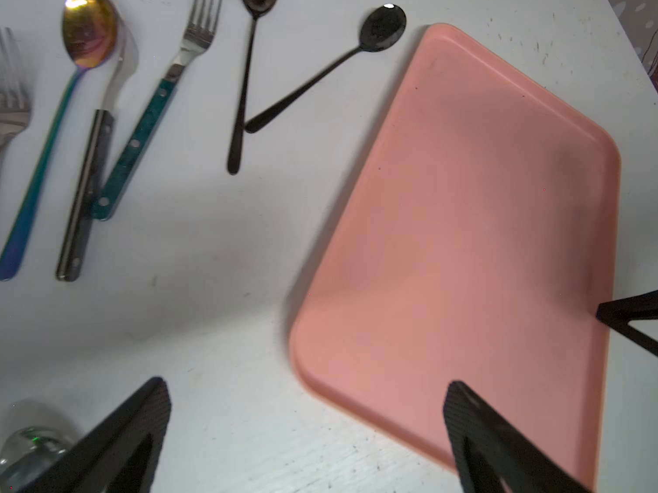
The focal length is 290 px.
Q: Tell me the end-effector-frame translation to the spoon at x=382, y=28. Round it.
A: right 0.08 metres, up 0.12 metres, forward 0.29 metres
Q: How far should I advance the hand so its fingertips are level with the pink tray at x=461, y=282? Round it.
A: 0.15 metres
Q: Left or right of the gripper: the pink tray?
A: right
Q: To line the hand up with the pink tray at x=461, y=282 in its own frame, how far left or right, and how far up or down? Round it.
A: right 0.13 metres, down 0.07 metres
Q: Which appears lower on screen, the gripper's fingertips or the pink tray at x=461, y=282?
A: the gripper's fingertips
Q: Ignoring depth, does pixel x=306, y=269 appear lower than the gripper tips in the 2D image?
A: no
